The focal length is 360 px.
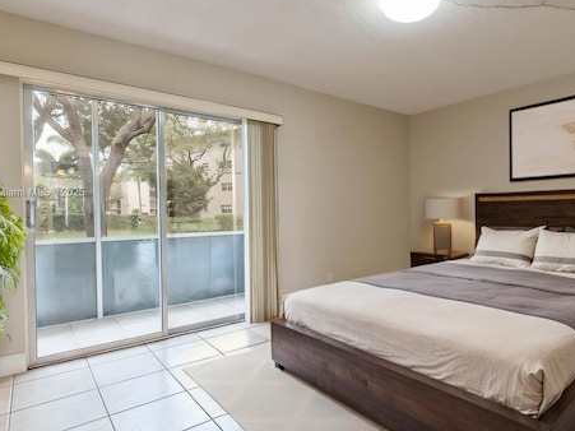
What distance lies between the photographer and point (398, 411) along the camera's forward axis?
6.14ft

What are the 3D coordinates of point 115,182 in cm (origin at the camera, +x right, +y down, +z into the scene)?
(-159, -32, 365)

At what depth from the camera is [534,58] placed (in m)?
3.04

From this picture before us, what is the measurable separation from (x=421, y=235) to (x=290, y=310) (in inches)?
124

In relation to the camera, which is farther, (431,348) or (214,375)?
(214,375)

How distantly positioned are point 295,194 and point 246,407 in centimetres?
236

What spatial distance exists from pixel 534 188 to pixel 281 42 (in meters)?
3.16

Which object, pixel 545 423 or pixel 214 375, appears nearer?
pixel 545 423

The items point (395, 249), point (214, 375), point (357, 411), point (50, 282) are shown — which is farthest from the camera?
point (395, 249)

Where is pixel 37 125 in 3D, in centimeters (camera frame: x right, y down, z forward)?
(-197, -73, 314)

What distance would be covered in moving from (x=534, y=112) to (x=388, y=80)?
170cm

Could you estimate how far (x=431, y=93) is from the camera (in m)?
4.18

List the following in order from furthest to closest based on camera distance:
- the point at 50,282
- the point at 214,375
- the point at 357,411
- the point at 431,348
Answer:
the point at 50,282 → the point at 214,375 → the point at 357,411 → the point at 431,348

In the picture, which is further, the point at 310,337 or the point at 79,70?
the point at 79,70

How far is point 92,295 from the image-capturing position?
3.83 meters

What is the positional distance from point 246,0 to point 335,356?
2.39 m

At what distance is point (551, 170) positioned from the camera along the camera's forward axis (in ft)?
11.7

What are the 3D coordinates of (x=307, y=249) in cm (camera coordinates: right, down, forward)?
(27, 39, 433)

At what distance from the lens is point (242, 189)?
4.00 m

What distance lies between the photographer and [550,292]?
91.2 inches

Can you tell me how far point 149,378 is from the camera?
9.31ft

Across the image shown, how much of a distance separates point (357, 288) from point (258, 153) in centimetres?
186

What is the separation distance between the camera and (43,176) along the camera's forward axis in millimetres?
3267
